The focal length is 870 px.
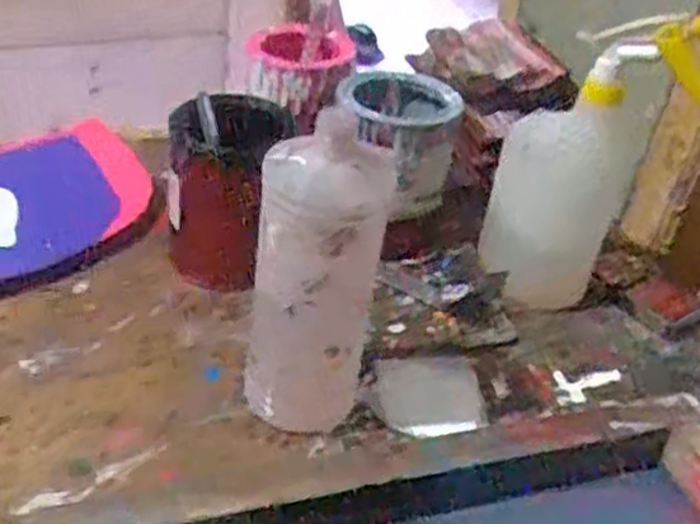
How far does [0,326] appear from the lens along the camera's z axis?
0.668 m

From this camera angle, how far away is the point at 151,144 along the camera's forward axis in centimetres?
96.3

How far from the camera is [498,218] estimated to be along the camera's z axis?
805mm

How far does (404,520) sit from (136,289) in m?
0.300

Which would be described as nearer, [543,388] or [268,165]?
[268,165]

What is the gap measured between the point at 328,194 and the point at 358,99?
31.0cm

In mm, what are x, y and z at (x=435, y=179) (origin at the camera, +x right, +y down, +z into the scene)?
(74, -73, 786)

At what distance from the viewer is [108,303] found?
2.292 feet

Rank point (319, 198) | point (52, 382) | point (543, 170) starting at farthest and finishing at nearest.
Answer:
point (543, 170)
point (52, 382)
point (319, 198)

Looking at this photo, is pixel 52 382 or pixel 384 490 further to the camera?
pixel 52 382

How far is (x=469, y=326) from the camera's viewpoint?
76.0 centimetres

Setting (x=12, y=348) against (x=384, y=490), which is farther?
(x=12, y=348)

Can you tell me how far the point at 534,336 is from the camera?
75.7 centimetres

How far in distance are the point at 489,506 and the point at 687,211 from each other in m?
0.451

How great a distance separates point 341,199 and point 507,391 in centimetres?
25.8

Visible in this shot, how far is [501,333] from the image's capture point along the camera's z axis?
754 mm

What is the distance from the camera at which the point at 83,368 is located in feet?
2.116

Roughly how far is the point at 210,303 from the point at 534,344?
27.3cm

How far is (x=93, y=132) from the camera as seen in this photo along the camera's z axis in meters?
0.898

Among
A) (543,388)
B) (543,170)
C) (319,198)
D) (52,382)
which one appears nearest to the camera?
(319,198)

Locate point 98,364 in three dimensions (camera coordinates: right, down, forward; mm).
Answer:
(-191, 79, 651)

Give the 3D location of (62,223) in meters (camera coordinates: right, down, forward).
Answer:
(-0.292, -0.039, 0.865)

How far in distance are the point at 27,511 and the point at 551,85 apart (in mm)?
705
